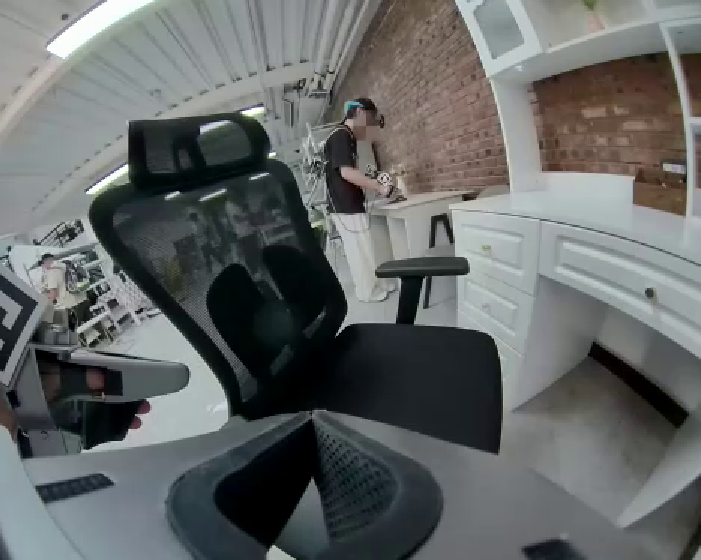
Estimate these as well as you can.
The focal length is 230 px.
What's the distance from my viewpoint to point (207,99)?
Answer: 8.0 feet
Let me know the depth of point (409,122).
Answer: 6.3 feet
Which has the larger distance to the camera, point (401,358) or point (358,177)?
Answer: Point (358,177)
Please determine how far apart point (416,168) and point (439,107) are.
Answer: 2.2 feet
